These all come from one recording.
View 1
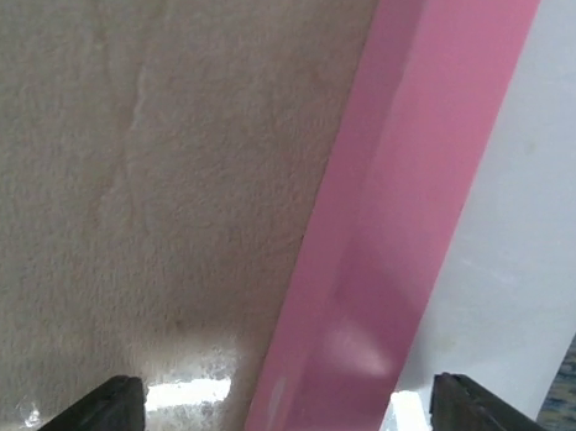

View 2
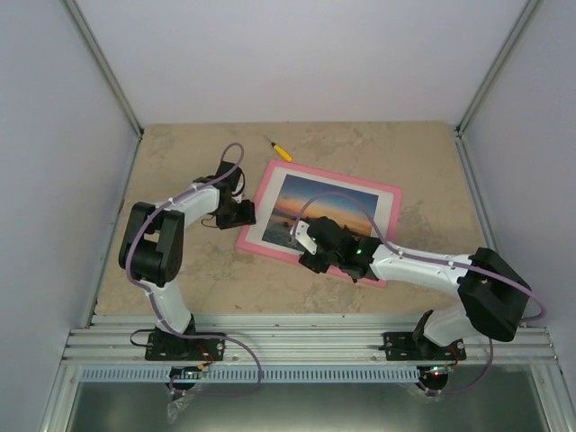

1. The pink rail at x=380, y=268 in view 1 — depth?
8.7 centimeters.
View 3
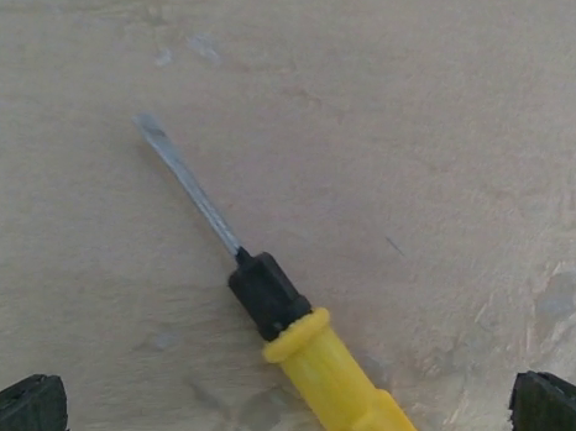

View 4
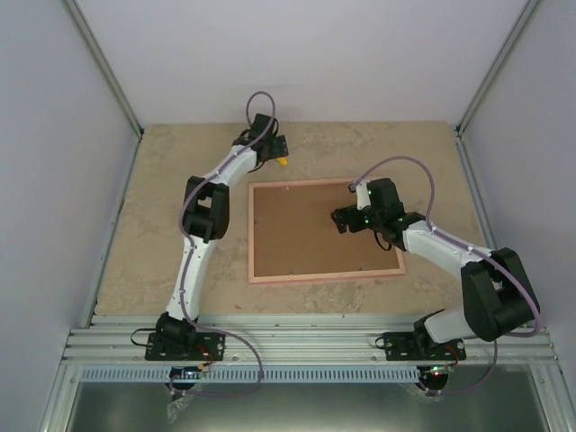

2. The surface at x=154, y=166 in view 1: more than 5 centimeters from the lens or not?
Yes.
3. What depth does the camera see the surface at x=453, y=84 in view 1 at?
8.3 centimeters.
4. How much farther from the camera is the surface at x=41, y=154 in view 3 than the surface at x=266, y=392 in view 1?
2.6 centimeters.
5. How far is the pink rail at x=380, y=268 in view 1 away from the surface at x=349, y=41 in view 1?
4.4 centimeters.
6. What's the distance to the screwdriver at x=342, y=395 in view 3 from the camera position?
11.4 centimeters.
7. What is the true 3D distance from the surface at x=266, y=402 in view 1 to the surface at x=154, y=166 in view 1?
5.3 centimeters.
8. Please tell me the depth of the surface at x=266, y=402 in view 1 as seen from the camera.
10.0 centimeters.
